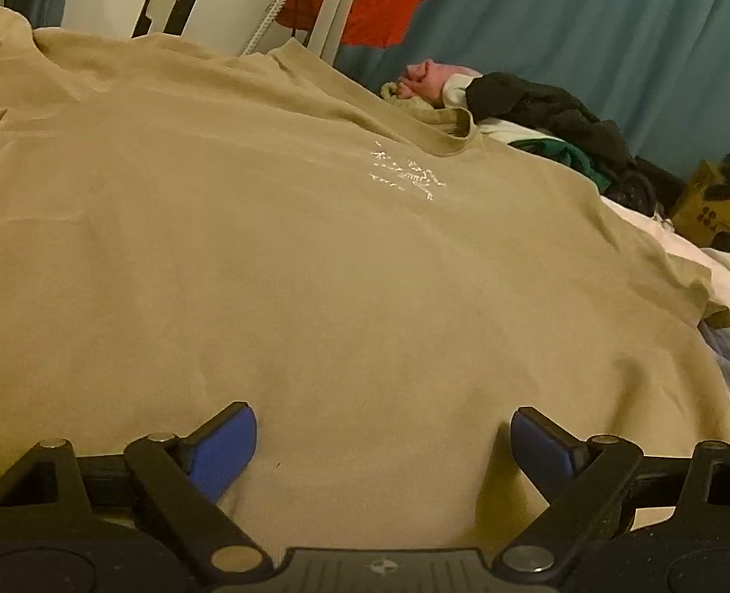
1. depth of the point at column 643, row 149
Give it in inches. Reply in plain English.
From where the picture was taken, the point at column 643, row 149 is about 59.1 in away.
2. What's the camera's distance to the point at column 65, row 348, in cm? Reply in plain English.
The z-distance from the camera to the point at column 65, row 348 is 14.0 cm.
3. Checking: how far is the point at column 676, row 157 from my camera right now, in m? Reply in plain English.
Relative to the camera, the point at column 676, row 157 sits at a depth of 1.510 m.
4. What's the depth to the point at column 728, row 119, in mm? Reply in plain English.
From where the picture was taken, the point at column 728, row 119 is about 1409 mm away.
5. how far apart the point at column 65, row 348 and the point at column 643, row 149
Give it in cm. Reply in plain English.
Going straight from the point at column 65, row 348 to the point at column 643, row 149 covers 181.3 cm.
